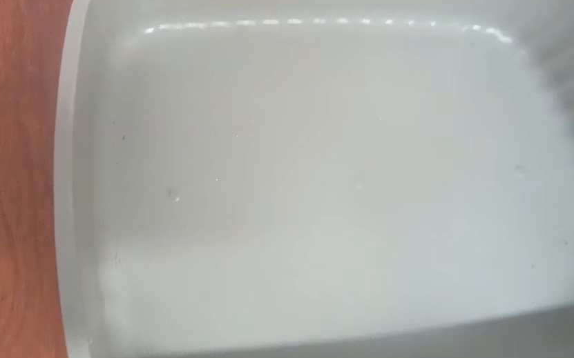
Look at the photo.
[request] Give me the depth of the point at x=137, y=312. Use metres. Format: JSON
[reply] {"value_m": 0.244}
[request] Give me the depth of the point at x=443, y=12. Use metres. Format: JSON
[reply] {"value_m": 0.346}
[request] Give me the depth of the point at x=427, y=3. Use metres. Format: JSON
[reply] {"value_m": 0.337}
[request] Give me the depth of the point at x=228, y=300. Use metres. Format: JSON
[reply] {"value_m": 0.260}
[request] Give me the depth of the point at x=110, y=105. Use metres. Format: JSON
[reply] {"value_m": 0.265}
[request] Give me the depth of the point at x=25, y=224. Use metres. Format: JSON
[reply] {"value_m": 0.240}
